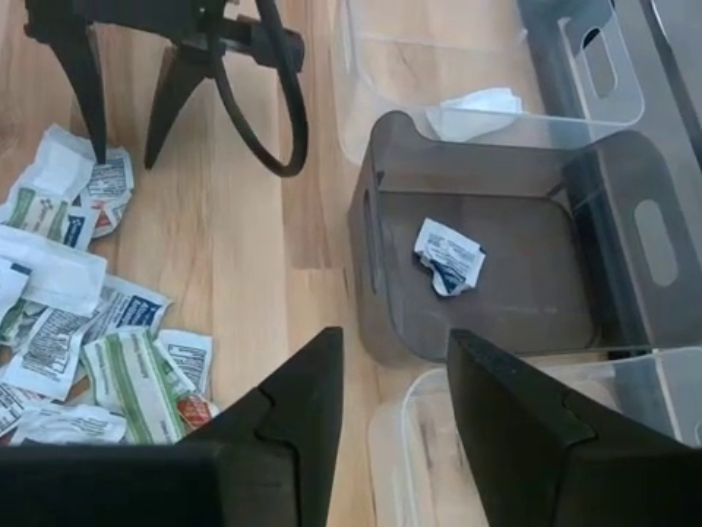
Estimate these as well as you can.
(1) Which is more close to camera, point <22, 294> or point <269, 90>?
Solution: point <22, 294>
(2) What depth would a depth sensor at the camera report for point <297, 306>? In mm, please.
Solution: 291
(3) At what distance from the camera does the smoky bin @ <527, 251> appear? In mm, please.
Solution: 342
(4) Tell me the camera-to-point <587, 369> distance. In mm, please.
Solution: 317
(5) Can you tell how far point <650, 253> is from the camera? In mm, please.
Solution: 305
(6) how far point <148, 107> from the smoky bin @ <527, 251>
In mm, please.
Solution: 277
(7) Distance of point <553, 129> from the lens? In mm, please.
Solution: 291
